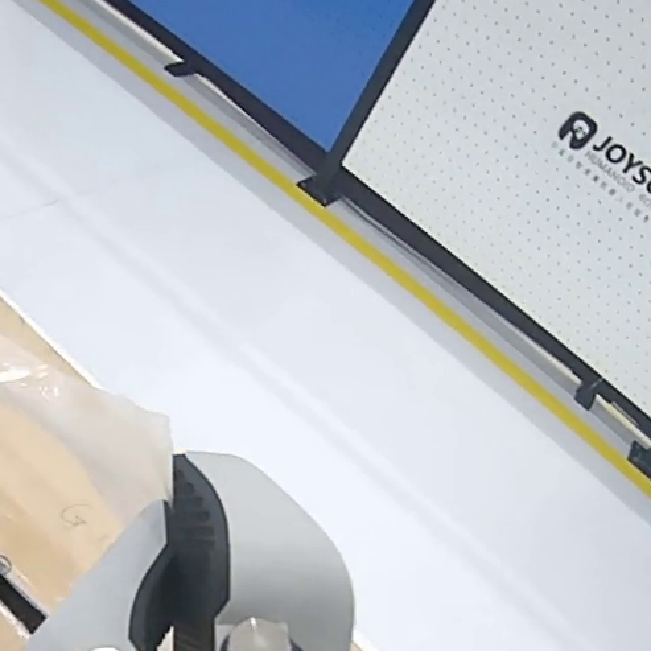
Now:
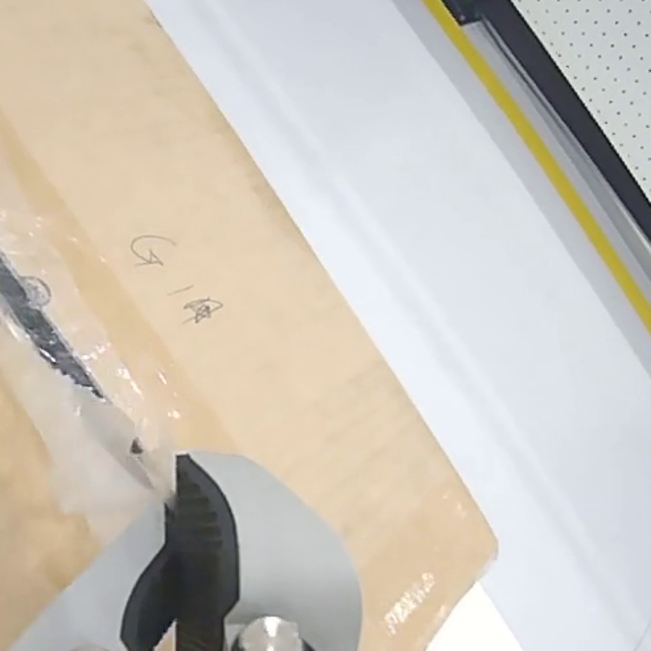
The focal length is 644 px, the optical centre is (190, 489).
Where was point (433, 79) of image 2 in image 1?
[314, 252]
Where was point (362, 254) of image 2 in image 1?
[287, 410]
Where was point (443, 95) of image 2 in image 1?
[325, 263]
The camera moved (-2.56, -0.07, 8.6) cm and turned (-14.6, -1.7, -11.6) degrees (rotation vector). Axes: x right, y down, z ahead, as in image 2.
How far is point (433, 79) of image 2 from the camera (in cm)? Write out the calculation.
Match in image 1: (314, 252)
Lens distortion: too large to triangulate
Estimated depth ≈ 169.0 cm
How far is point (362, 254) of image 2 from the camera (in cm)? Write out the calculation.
Match in image 1: (287, 410)
Lens distortion: too large to triangulate
Estimated depth ≈ 138.4 cm
